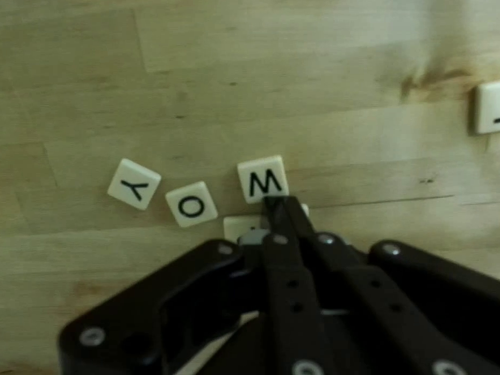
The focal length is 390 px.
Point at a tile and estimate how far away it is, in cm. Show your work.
Position in the image: (135, 182)
Opposite edges: (114, 175), (153, 193)
Size in the image = √((153 - 114)² + (193 - 175)²) = 43 px
Actual size ≈ 1.8 cm
Distance = focal length × actual size / size in the image = 390 × 1.8 / 43 = 16.3 cm
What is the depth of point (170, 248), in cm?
19.0
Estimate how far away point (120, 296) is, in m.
0.099
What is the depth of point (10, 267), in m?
0.204
